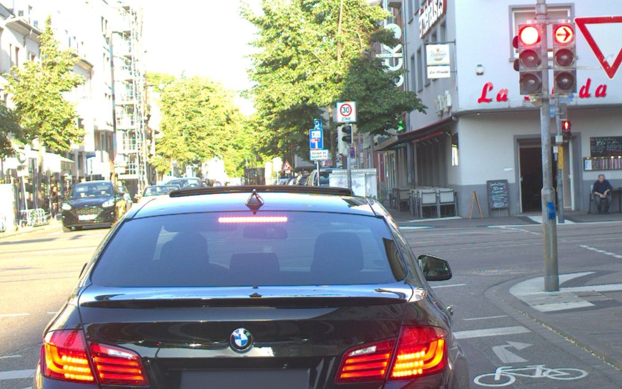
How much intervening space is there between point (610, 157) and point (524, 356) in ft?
116

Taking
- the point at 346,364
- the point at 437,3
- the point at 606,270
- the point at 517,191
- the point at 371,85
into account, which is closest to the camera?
the point at 346,364

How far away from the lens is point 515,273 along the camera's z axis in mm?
21455

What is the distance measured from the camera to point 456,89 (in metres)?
51.8

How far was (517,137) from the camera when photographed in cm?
4678

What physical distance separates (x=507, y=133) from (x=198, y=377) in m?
41.7

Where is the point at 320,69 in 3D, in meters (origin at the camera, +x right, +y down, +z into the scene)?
(0.33, -4.10, 50.65)

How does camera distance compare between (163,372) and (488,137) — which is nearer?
(163,372)

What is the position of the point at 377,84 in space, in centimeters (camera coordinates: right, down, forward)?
(218, -356, 5000)

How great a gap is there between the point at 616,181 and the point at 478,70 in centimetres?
536

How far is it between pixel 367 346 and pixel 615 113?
4217cm

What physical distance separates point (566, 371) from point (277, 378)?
234 inches

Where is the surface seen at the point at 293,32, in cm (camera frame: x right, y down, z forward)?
(-56, -527, 5044)

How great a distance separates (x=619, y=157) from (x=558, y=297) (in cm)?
3037

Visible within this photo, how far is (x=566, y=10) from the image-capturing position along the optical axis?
155 ft

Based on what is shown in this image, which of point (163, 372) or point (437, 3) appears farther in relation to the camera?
point (437, 3)

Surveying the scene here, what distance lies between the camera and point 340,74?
50.2 meters

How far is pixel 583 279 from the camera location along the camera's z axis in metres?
19.8

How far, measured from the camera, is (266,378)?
5772 millimetres

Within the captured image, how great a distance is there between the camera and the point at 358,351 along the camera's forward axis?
18.9 feet

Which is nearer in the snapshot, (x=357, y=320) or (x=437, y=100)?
(x=357, y=320)

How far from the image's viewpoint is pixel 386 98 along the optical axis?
49.8m

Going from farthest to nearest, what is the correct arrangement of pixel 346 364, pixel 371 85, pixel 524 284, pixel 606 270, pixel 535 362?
pixel 371 85 → pixel 606 270 → pixel 524 284 → pixel 535 362 → pixel 346 364
